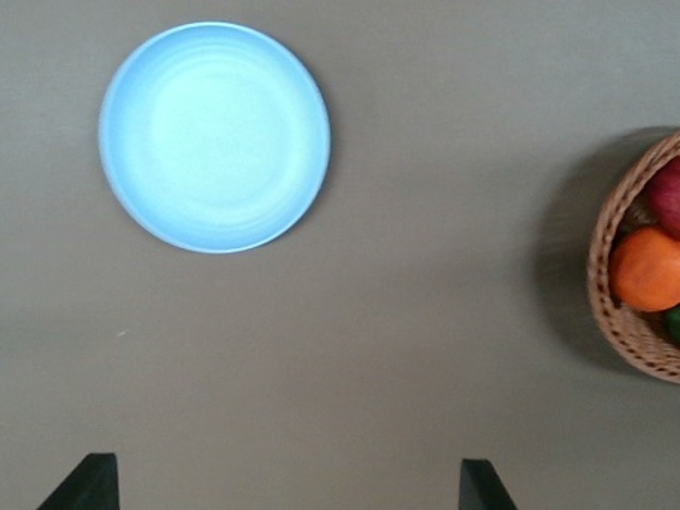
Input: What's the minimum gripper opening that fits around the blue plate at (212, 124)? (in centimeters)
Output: Approx. 20.0 cm.
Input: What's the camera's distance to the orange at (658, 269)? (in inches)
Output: Approx. 19.3 in.
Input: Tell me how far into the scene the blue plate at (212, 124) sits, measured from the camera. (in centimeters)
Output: Approx. 52.3 cm.
